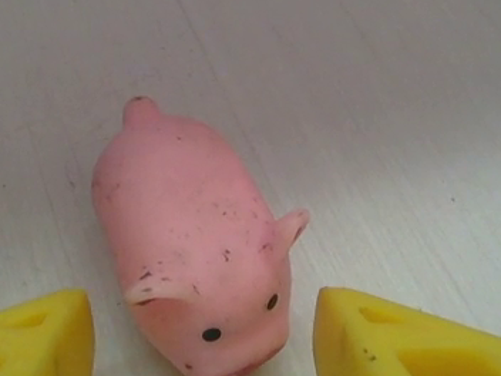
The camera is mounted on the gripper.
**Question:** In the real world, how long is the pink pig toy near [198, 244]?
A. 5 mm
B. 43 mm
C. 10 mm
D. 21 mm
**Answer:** B

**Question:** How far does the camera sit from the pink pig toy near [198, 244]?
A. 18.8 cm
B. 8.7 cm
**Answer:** B

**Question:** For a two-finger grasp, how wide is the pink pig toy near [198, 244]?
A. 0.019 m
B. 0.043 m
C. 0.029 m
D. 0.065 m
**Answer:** C

